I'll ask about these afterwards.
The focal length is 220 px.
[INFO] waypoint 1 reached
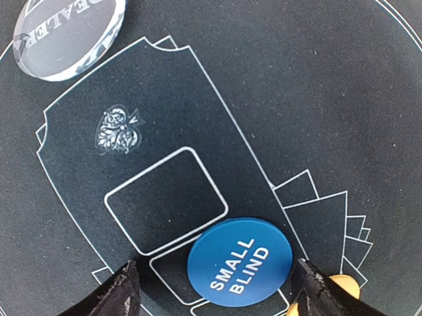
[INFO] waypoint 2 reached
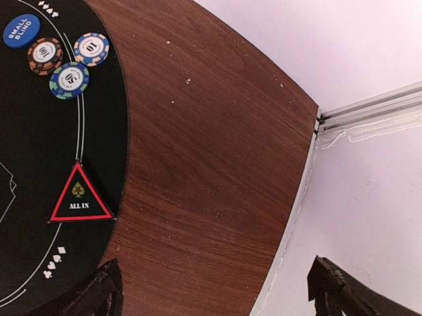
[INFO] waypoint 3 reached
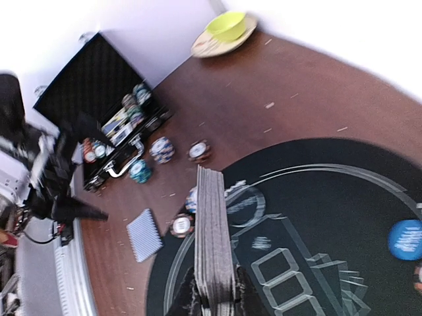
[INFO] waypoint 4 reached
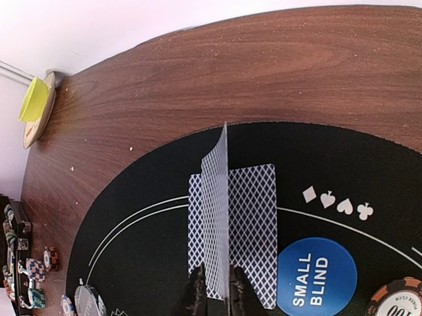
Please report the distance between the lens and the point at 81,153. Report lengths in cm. Approx. 26.5 centimetres
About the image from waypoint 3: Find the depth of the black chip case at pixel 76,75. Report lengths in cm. Approx. 52.3 centimetres
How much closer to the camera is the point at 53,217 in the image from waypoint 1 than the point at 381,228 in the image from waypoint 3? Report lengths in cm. 12.1 centimetres
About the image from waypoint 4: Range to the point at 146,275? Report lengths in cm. Approx. 15.8 centimetres
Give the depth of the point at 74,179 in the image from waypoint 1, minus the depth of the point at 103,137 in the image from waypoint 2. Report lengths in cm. -11.7 centimetres
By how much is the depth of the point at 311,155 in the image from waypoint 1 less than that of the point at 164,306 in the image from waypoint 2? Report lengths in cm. 11.7 centimetres
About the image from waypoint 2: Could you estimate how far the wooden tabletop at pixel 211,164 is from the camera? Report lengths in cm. Approx. 25.9 centimetres
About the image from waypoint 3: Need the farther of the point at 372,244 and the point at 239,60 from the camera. The point at 239,60
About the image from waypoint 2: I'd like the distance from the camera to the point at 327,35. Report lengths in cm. Approx. 26.1 centimetres
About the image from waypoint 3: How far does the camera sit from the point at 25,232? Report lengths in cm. Approx. 66.4 centimetres
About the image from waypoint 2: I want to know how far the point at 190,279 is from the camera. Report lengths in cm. Approx. 22.8 centimetres
